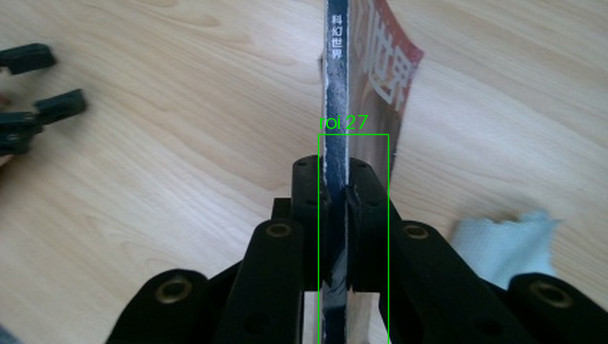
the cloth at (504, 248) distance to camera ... 24.5 cm
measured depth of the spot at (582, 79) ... 24.2 cm
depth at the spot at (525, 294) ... 5.7 cm
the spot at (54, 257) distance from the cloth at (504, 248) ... 40.5 cm
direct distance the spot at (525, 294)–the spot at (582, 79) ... 27.4 cm
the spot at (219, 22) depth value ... 28.7 cm
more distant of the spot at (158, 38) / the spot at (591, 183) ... the spot at (158, 38)
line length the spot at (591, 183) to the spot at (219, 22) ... 33.7 cm
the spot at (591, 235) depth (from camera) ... 23.7 cm
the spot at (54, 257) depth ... 30.1 cm
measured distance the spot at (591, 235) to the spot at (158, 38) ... 40.4 cm
